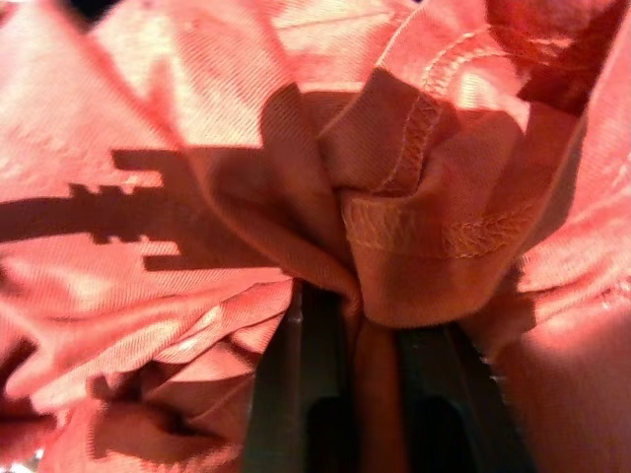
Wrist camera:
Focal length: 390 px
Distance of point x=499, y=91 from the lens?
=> 9.3 centimeters.
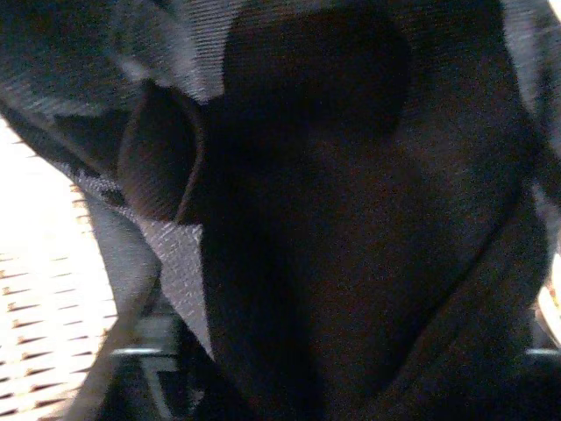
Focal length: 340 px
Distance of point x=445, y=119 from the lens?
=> 8.9 centimeters.
